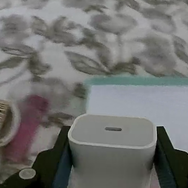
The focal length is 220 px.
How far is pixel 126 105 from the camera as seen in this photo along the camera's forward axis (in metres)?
0.262

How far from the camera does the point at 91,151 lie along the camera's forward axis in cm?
10.0

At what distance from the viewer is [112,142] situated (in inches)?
3.90

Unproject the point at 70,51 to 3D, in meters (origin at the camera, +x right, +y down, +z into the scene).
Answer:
(-0.032, -0.057, 0.297)

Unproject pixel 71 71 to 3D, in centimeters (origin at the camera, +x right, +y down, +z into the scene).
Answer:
(-2.9, -2.8, 28.2)

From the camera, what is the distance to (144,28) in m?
0.324

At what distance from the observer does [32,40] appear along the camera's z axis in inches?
11.91

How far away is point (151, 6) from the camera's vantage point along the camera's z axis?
352 millimetres

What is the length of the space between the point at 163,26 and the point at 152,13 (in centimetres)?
3.2

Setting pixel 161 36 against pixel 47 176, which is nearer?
pixel 47 176

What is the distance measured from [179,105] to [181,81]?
0.104 feet

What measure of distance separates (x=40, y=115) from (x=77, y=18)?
0.541 feet

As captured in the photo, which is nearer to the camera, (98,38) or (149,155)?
(149,155)

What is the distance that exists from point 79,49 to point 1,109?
134 millimetres

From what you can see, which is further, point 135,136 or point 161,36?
point 161,36

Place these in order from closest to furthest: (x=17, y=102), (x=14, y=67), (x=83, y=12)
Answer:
(x=17, y=102)
(x=14, y=67)
(x=83, y=12)

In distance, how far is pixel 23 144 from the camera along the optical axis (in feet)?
0.757

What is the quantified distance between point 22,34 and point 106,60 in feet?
0.429

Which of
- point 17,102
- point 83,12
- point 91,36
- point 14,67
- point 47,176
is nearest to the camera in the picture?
point 47,176

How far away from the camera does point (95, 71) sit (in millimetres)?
284

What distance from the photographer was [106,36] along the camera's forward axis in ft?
1.021

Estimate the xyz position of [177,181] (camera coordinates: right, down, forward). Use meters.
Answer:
(0.031, 0.034, 0.075)

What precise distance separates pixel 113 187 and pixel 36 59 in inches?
8.62
